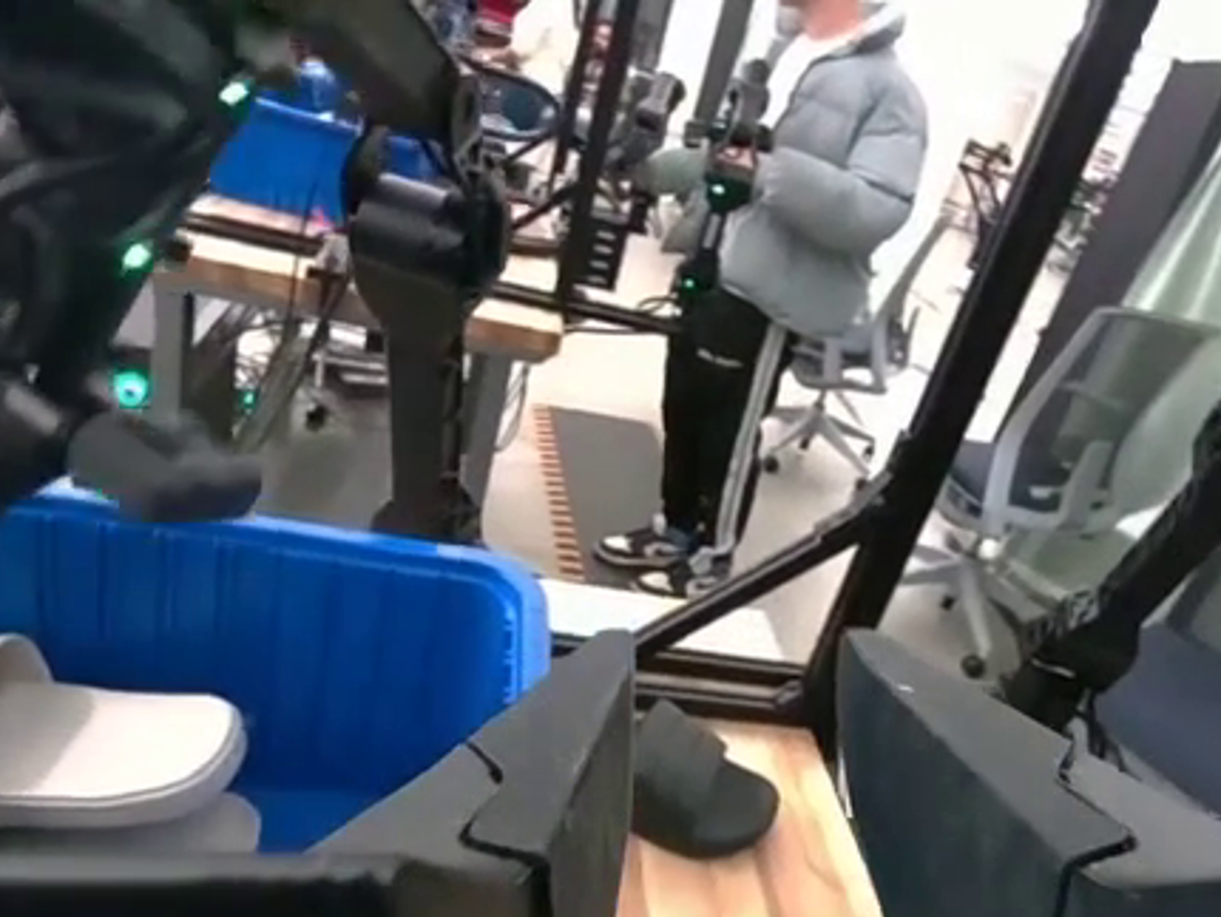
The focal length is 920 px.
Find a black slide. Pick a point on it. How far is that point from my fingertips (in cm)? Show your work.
Where the fingertips would meet: at (755, 679), depth ≈ 11.0 cm
Black slide: at (705, 804), depth ≈ 67.6 cm
Forward = object depth − fingertip depth = 67.6 − 11.0 = 56.6 cm
Right of the fingertips ≈ 1.6 cm
Down from the fingertips ≈ 19.1 cm
Straight-line distance = √(forward² + right² + down²) = √(56.6² + 1.6² + 19.1²) = 59.8 cm
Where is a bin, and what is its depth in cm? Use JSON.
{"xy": [370, 637], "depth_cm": 57.3}
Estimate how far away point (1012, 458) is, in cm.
254.6
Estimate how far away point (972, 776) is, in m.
0.07
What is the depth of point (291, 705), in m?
0.59
